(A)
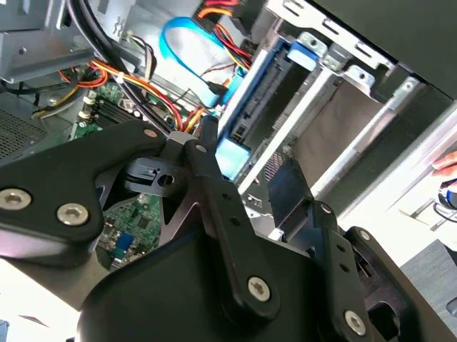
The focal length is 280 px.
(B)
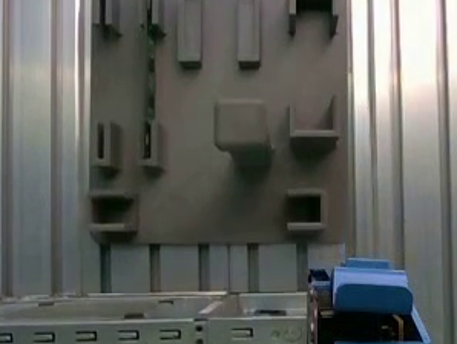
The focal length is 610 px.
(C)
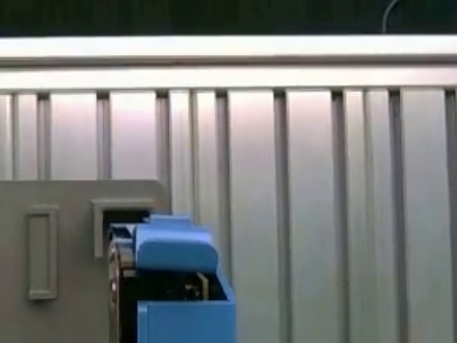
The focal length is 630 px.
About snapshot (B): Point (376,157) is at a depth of 49.2 cm.
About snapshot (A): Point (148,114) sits 27.5 cm from the camera.
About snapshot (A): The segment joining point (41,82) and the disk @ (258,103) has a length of 30.0 cm.
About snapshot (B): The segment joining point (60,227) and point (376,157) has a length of 26.3 cm.
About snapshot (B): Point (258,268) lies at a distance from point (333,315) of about 36.7 cm.
